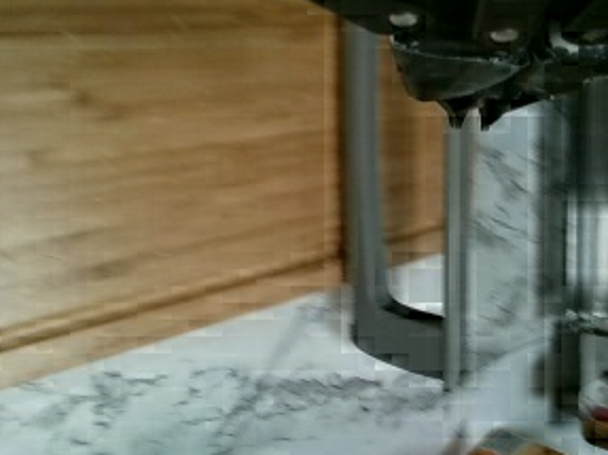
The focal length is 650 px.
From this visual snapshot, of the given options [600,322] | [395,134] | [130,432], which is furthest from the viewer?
[600,322]

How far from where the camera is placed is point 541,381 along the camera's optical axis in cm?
45.5

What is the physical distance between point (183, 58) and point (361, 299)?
143mm

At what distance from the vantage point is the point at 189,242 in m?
0.30

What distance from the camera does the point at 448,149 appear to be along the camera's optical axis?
11.83 inches

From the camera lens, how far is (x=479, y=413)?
0.43m

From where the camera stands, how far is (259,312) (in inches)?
13.49

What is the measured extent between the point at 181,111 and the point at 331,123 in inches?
3.10

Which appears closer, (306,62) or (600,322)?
(306,62)

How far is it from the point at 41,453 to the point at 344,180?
0.19 m

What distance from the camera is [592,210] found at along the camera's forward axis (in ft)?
1.38

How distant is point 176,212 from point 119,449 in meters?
0.11

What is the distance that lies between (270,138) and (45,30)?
105 millimetres

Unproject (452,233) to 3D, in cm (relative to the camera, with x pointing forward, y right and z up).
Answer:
(30.3, 7.0, -0.3)

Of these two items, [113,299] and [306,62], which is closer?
[113,299]

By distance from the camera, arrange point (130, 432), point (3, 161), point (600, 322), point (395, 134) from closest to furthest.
point (3, 161)
point (130, 432)
point (395, 134)
point (600, 322)

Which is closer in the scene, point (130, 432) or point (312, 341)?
point (130, 432)

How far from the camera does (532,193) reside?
1.446ft

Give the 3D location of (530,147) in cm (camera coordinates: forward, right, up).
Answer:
(43.8, 15.5, 5.5)

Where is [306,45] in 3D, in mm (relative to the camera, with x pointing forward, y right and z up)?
(329, 1, 91)

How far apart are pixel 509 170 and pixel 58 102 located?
283 millimetres

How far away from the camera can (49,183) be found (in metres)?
0.27

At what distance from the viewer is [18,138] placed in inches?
10.53
